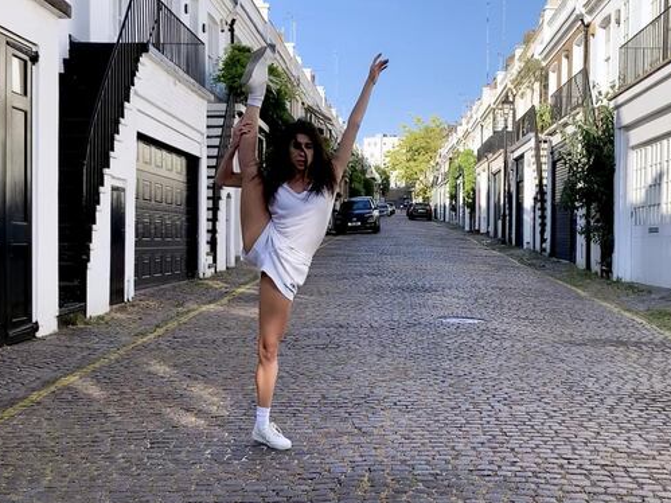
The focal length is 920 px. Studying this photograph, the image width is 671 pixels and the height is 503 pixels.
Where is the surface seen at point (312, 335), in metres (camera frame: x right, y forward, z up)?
(-0.24, 9.85, -0.90)

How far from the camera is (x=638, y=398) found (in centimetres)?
646

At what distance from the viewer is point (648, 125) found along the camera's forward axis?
16100 mm

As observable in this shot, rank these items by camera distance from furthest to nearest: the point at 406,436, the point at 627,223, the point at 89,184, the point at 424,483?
the point at 627,223 > the point at 89,184 > the point at 406,436 > the point at 424,483

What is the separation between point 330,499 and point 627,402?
9.75 ft

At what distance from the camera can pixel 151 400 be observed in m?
6.56

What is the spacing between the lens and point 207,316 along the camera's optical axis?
11.8 meters

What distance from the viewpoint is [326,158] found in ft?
16.4

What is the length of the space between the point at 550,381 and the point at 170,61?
1027 cm

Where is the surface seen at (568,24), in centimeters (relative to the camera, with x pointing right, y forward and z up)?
(682, 2662, 665)

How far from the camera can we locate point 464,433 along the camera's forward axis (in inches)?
212

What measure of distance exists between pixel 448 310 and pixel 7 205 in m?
5.84

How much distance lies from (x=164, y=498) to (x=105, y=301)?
798 cm

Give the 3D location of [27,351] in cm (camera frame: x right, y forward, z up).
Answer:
(-290, 884, -95)

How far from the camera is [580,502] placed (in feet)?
13.4

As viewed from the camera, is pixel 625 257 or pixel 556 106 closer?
pixel 625 257

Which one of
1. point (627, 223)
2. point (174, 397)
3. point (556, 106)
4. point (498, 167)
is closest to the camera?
point (174, 397)

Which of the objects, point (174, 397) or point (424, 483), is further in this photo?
point (174, 397)

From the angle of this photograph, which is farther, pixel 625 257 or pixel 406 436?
pixel 625 257

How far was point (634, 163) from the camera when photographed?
1743 cm

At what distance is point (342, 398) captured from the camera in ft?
21.3

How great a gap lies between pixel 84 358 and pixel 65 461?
3.67m

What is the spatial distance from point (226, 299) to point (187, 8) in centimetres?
890
